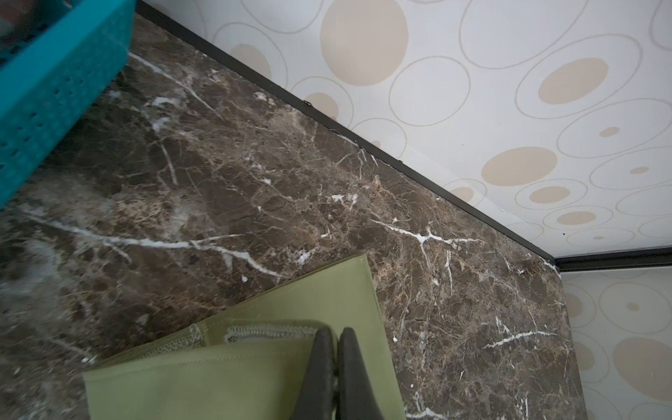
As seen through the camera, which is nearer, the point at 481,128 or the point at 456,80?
the point at 456,80

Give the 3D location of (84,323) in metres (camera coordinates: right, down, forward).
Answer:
(-0.188, 0.080, 0.178)

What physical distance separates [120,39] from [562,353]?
849 mm

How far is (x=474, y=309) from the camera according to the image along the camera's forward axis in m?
0.403

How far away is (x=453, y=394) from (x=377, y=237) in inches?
9.14

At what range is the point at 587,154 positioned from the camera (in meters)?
0.356

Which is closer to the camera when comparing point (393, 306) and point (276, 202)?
point (276, 202)

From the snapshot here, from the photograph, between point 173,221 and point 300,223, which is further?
point 300,223

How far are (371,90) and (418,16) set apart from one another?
0.323 feet

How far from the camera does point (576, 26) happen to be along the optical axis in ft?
0.760

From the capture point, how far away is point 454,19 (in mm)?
248

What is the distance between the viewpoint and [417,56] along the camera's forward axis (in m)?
0.287

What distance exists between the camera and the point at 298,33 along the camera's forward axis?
0.939 ft

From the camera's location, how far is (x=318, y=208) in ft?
0.998

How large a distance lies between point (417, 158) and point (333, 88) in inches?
7.66

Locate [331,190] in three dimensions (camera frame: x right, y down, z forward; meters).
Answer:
(-0.002, -0.024, 0.321)

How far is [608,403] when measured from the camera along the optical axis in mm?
515
